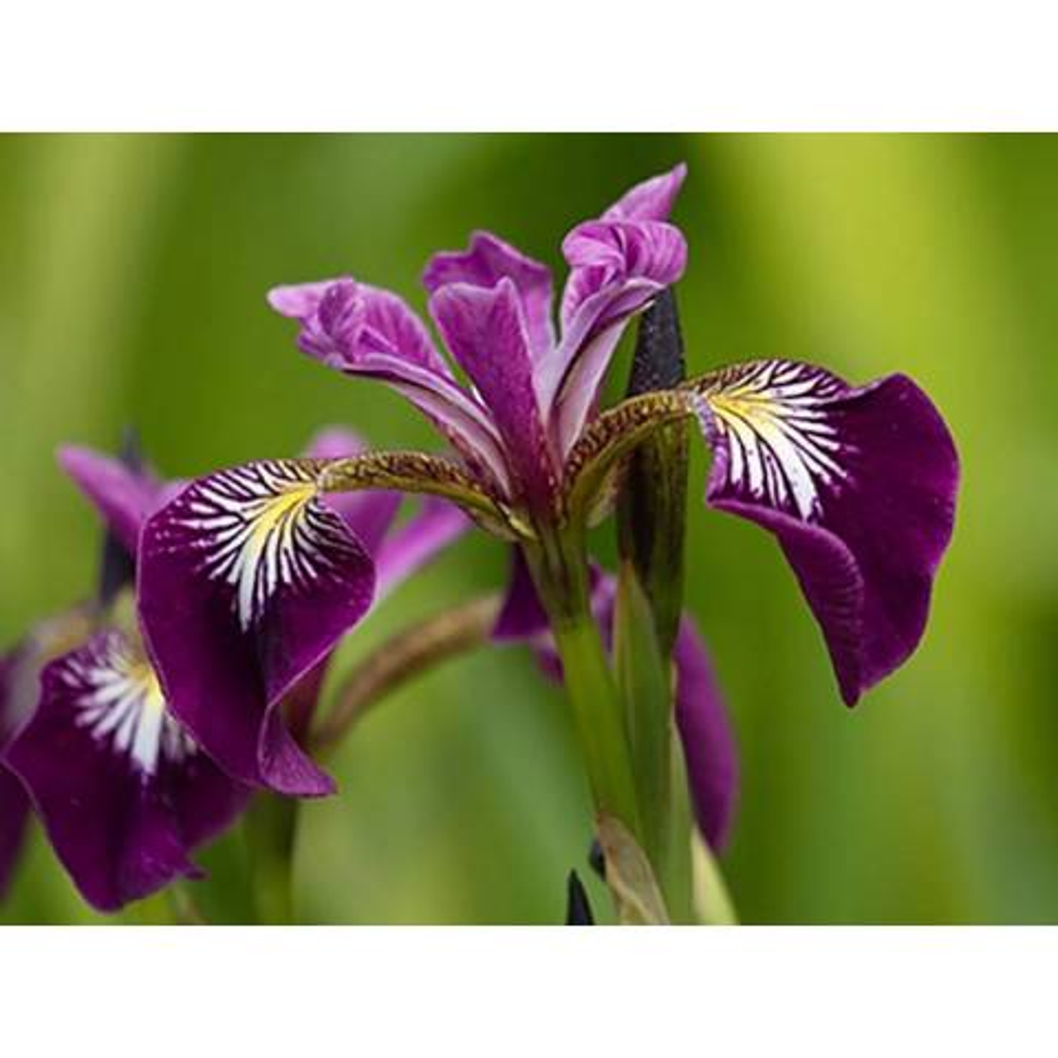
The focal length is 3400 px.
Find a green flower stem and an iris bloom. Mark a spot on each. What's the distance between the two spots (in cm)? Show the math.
Green flower stem: at (587, 675), depth ≈ 35.1 cm
Iris bloom: at (536, 479), depth ≈ 34.7 cm
Difference in the image plane ≈ 2.1 cm
Depth difference = 35.1 - 34.7 = 0.4 cm
Distance = √(difference in the image plane² + depth difference²) = √(2.1² + 0.4²) = 2.1 cm
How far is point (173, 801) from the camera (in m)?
0.373
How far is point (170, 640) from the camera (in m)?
0.334
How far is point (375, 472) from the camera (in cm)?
34.4
